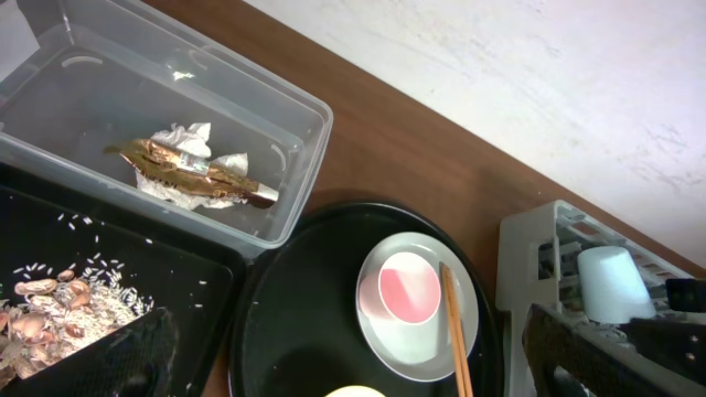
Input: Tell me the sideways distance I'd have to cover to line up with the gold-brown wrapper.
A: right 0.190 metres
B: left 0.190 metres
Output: B
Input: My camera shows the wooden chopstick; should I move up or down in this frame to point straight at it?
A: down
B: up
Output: A
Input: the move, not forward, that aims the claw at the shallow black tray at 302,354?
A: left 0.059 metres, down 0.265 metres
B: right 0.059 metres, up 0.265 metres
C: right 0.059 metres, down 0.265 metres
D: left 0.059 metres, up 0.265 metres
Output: A
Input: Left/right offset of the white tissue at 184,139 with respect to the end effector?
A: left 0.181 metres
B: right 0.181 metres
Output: A
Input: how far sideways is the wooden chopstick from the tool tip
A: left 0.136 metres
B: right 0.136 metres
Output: B
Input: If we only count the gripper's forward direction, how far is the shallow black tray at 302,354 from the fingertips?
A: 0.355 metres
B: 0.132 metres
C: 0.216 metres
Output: C
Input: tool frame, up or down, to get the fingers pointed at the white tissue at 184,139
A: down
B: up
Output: A
